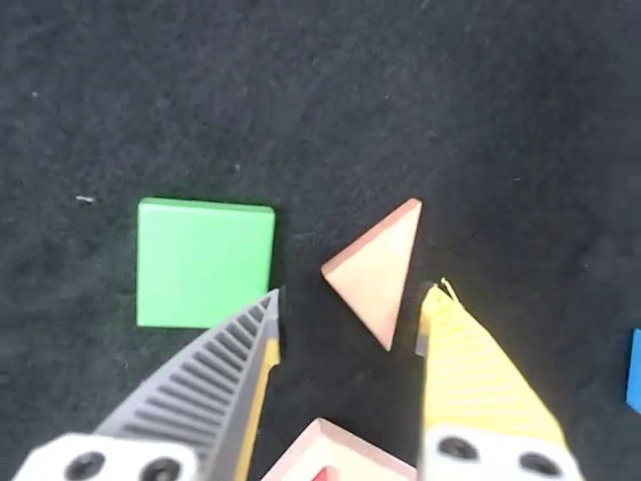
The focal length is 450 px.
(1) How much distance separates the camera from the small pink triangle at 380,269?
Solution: 13.9 centimeters.
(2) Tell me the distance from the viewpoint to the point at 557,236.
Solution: 14.5 centimeters.
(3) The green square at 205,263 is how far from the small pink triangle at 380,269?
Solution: 5.2 centimeters.
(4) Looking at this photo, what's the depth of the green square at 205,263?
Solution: 12.9 centimeters.
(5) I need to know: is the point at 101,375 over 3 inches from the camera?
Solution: Yes.
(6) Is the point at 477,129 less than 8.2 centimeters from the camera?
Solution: No.
